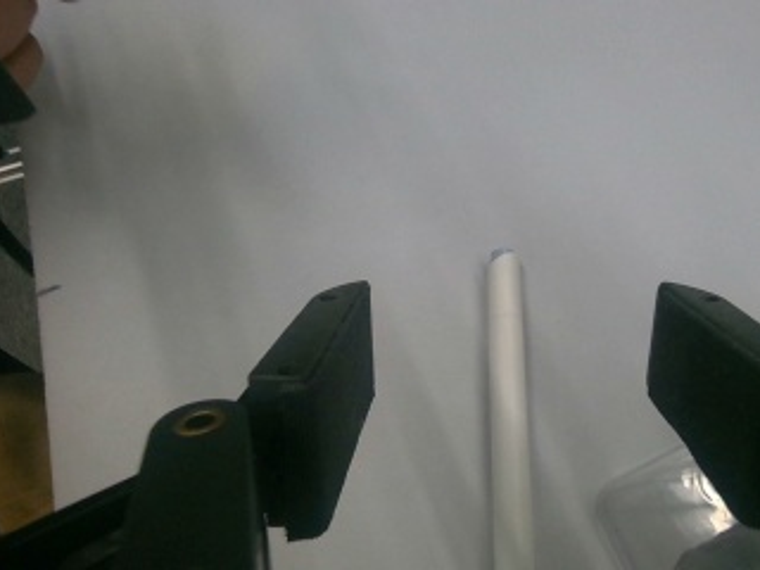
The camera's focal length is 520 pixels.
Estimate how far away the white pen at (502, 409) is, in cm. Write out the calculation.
Real span ≈ 1.4 cm
Endpoints: (487, 410), (527, 409)
Span in the image = √((527 − 487)² + (410 − 409)²) = 40 px
Depth = focal length × real span ÷ span in the image = 520 × 1.4 ÷ 40 = 18.2 cm
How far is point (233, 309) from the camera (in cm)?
20.0
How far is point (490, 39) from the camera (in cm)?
26.8
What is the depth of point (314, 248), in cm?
21.3
